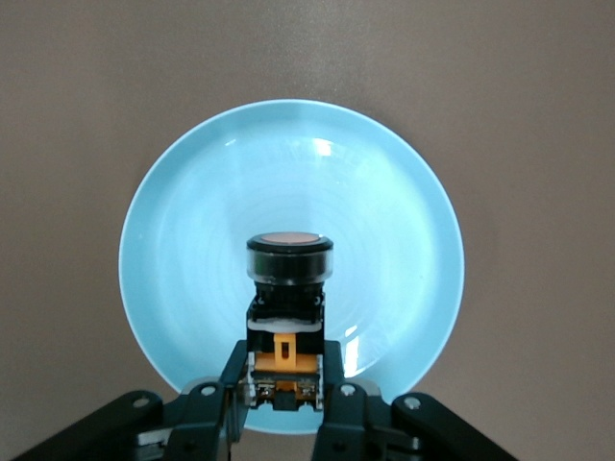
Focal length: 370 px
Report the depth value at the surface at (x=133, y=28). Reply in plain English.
Roughly 19.6 centimeters from the viewpoint.
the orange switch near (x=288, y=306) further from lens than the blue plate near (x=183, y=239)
No.
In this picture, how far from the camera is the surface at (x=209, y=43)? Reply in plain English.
Close to 19.8 centimeters.
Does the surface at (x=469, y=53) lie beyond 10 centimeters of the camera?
Yes.
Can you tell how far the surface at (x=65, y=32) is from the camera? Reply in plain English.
19.6 centimeters.
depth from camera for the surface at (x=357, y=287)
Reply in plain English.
Looks like 21.7 centimeters.
